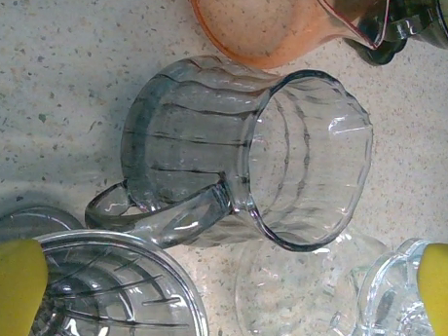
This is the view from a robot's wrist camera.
Q1. Is the grey dripper at column 108, row 299 inside a full-height crop that spans from the image's left edge to the gripper?
A1. yes

Q2. If the camera turned toward the grey dripper at column 108, row 299 and badly overshot, from which edge of the view would the grey dripper at column 108, row 299 leave, right or left?
A2. right

